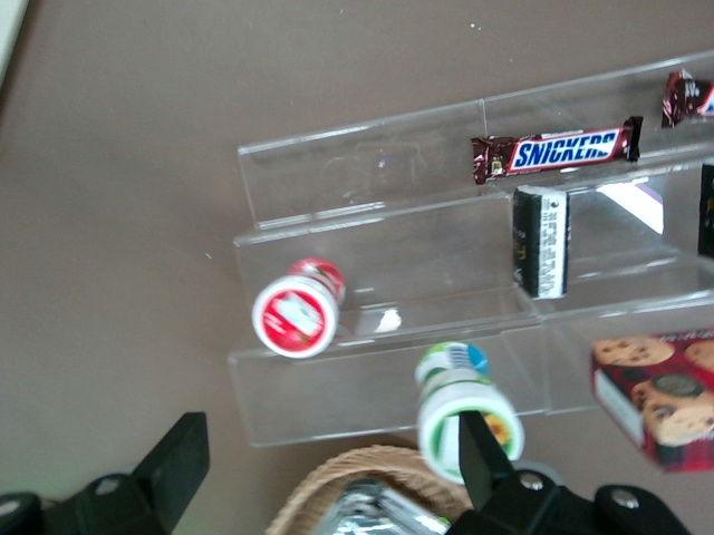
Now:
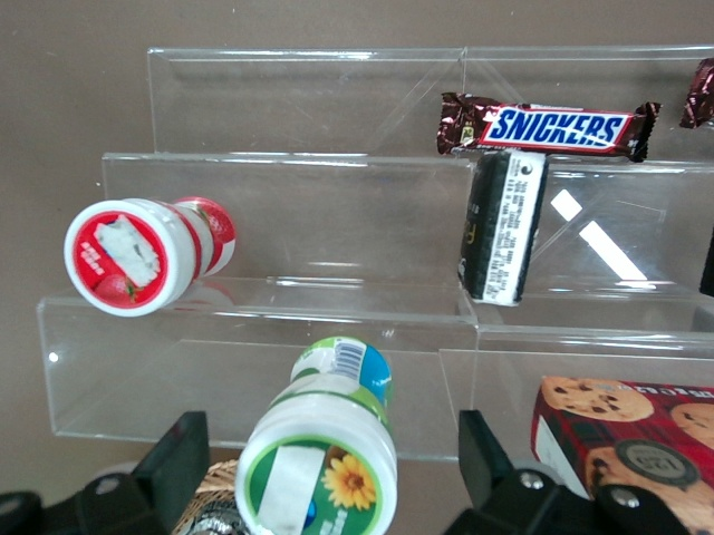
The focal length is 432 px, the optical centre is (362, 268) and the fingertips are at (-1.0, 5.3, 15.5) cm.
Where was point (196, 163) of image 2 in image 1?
[304, 235]
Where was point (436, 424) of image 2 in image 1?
[523, 388]
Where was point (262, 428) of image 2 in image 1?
[429, 411]
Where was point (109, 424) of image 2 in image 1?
[294, 432]
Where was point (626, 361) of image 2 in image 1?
[650, 319]
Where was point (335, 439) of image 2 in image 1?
[479, 407]
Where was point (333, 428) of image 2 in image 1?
[475, 401]
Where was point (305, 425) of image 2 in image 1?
[456, 403]
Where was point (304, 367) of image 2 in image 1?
[430, 367]
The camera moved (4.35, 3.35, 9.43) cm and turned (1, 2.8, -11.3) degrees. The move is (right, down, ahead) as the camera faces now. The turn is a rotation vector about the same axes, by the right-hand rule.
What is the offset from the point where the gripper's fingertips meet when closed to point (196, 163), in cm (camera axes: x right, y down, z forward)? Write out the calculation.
In image 1: (304, 235)
Lens distortion: small
Without the rotation = (304, 235) rotated by (-1, -2.8, 11.3) degrees = (290, 229)
Parallax in x = 290 - 196 = 94 px
Pixels from centre = 290 - 362 = -72 px
Depth = (focal length · move right - pixels from centre · move ahead) / parallax = (432 · 4.35 - (-72) · 9.43) / 94 = (1879.2 - (-678.96)) / 94 = 2558.16 / 94 = 27.2 cm
Right of the camera = (x - centre x) · depth / focal length = (196 - 362) · 27.2 / 432 = -10.5 cm
Down from the camera = (y - centre y) · depth / focal length = (163 - 268) · 27.2 / 432 = -6.6 cm
Offset = (right, down, depth) - fingertips = (-10.5, -6.6, 27.2) - (-1.0, 5.3, 15.5) = (-9.5, -11.9, 11.7) cm
If I closed now, would that point be between the fingertips? no
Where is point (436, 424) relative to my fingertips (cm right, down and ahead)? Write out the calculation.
In image 1: (523, 388)
Lens distortion: small
Without the rotation = (523, 388) rotated by (-1, -2.8, 11.3) degrees = (473, 421)
Parallax in x = 473 - 436 = 37 px
Pixels from centre = 473 - 362 = 111 px
Depth = (focal length · move right - pixels from centre · move ahead) / parallax = (432 · 4.35 - 111 · 9.43) / 37 = (1879.2 - 1046.73) / 37 = 832.47 / 37 = 22.5 cm
Right of the camera = (x - centre x) · depth / focal length = (436 - 362) · 22.5 / 432 = 3.9 cm
Down from the camera = (y - centre y) · depth / focal length = (424 - 268) · 22.5 / 432 = 8.1 cm
Offset = (right, down, depth) - fingertips = (3.9, 8.1, 22.5) - (-1.0, 5.3, 15.5) = (4.9, 2.8, 7.0) cm
If I closed now, would that point be between the fingertips? no
